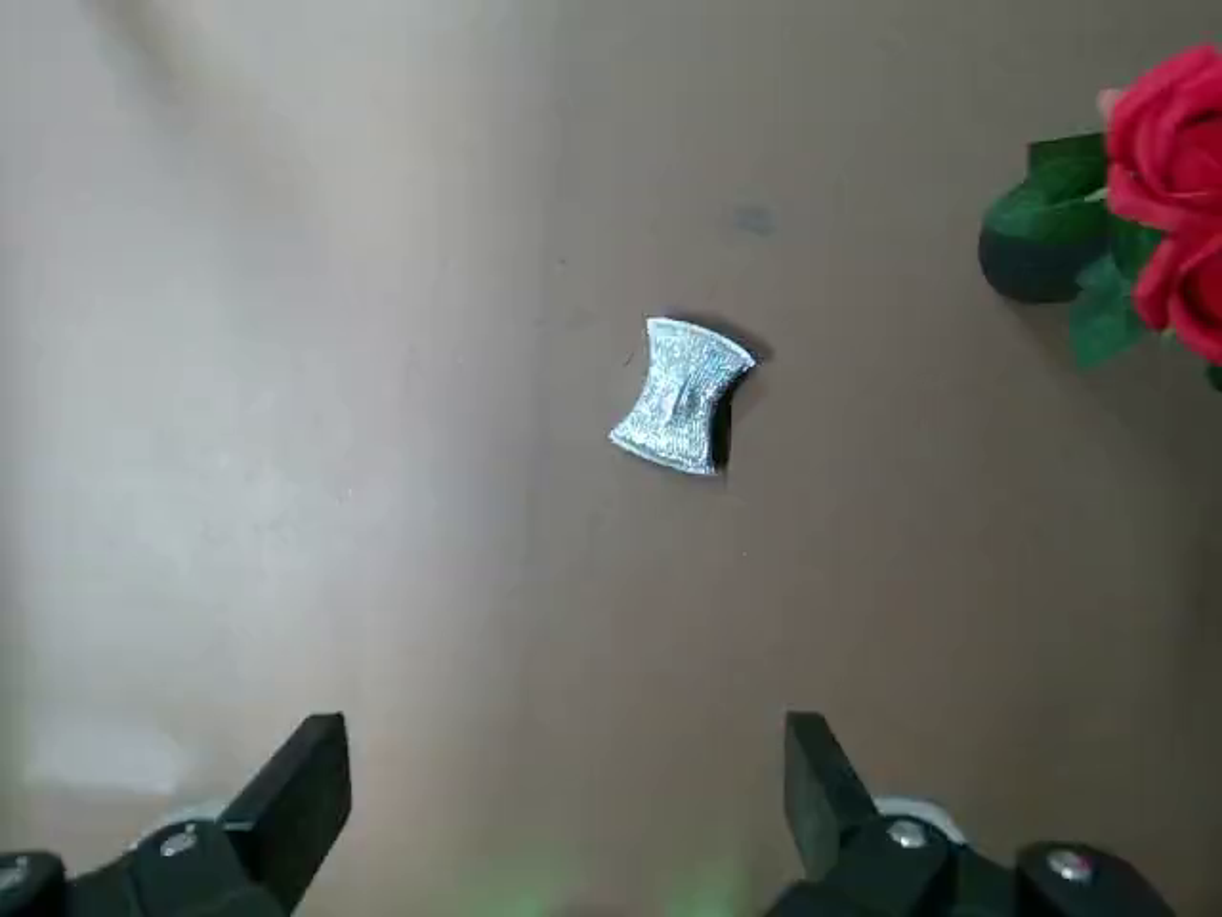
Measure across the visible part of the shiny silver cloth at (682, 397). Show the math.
Physical size ≈ 11.8 cm
Opposite edges: (661, 462), (705, 330)
Apparent size = √((705 − 661)² + (462 − 330)²) = 139 px
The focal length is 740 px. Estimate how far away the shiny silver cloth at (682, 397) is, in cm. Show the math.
Distance from the camera = focal length × physical size / apparent size = 740 × 11.8 / 139 = 62.8 cm
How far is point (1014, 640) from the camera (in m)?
0.64
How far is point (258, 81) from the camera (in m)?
0.63
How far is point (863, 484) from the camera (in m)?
0.63
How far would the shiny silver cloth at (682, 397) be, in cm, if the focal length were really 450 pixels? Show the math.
Distance from the camera = focal length × physical size / apparent size = 450 × 11.8 / 139 = 38.2 cm
